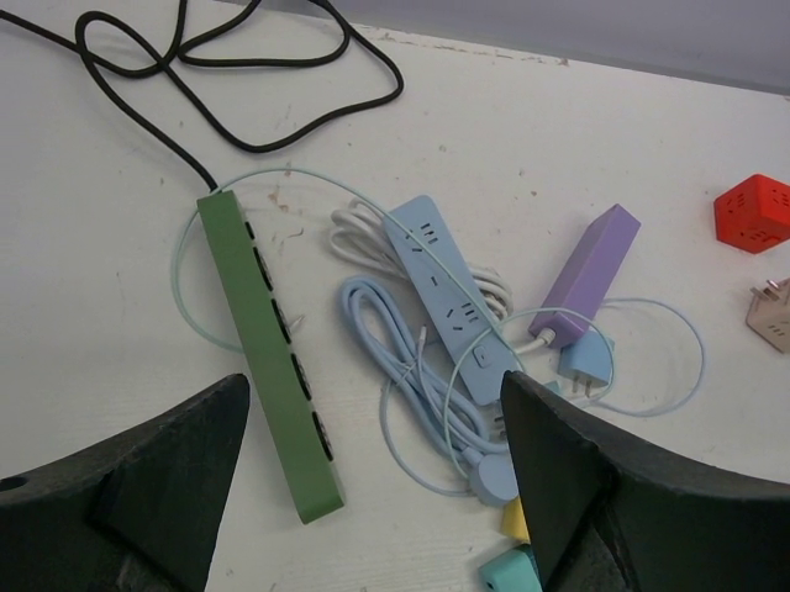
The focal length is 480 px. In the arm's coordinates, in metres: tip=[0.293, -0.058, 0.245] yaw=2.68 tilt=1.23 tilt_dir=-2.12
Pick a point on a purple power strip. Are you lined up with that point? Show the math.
Purple power strip: pixel (583, 284)
Spot straight below the gripper: (318, 438)
Gap right in the picture: about 0.223 m
Gap up in the picture: about 0.139 m
Picture right, in the arm's axes = (cos(yaw), sin(yaw)) = (cos(2.68), sin(2.68)) = (-0.895, 0.445)
Picture up, in the arm's axes = (-sin(yaw), cos(yaw)) = (-0.445, -0.895)
Move = gap right * picture right + gap up * picture up = 0.223 * (-0.895, 0.445) + 0.139 * (-0.445, -0.895) = (-0.261, -0.025) m
Goal = tip + move = (0.293, -0.058) + (-0.261, -0.025) = (0.032, -0.083) m
Distance to move = sqrt((-0.261)^2 + (-0.025)^2) = 0.262 m
Lined up (within 0.02 m)? 0.262 >= 0.02, so no
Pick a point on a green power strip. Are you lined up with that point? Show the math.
Green power strip: pixel (278, 376)
Spot straight below the gripper: (318, 438)
Gap right in the picture: about -0.029 m
Gap up in the picture: about 0.040 m
Picture right, in the arm's axes = (cos(yaw), sin(yaw)) = (cos(2.68), sin(2.68)) = (-0.895, 0.445)
Picture up, in the arm's axes = (-sin(yaw), cos(yaw)) = (-0.445, -0.895)
Move = gap right * picture right + gap up * picture up = -0.029 * (-0.895, 0.445) + 0.040 * (-0.445, -0.895) = (0.008, -0.049) m
Goal = tip + move = (0.293, -0.058) + (0.008, -0.049) = (0.301, -0.107) m
Distance to move = sqrt(0.008^2 + (-0.049)^2) = 0.050 m
Lined up (within 0.02 m)? 0.050 >= 0.02, so no
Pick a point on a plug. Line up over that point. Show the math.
Plug: pixel (585, 363)
Spot straight below the gripper: (318, 438)
Gap right in the picture: about 0.231 m
Gap up in the picture: about 0.074 m
Picture right, in the arm's axes = (cos(yaw), sin(yaw)) = (cos(2.68), sin(2.68)) = (-0.895, 0.445)
Picture up, in the arm's axes = (-sin(yaw), cos(yaw)) = (-0.445, -0.895)
Move = gap right * picture right + gap up * picture up = 0.231 * (-0.895, 0.445) + 0.074 * (-0.445, -0.895) = (-0.240, 0.037) m
Goal = tip + move = (0.293, -0.058) + (-0.240, 0.037) = (0.053, -0.021) m
Distance to move = sqrt((-0.240)^2 + 0.037^2) = 0.243 m
Already lined up (within 0.02 m)? 0.243 >= 0.02, so no
